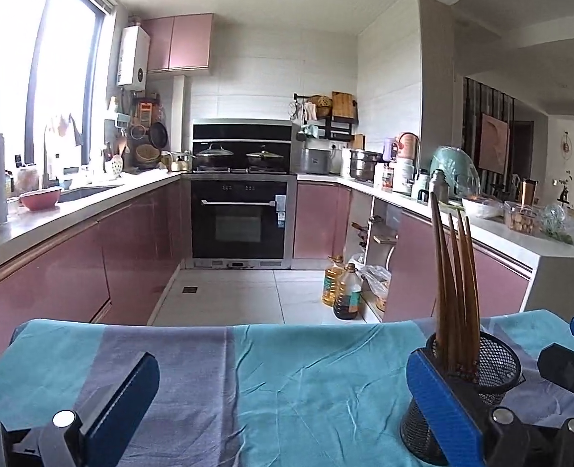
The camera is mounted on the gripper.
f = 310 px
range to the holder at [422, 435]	19.7 centimeters
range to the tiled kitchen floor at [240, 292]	209.9 centimeters
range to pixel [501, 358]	20.4 centimeters
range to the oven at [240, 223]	239.6 centimeters
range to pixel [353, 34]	257.6 centimeters
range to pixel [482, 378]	21.0 centimeters
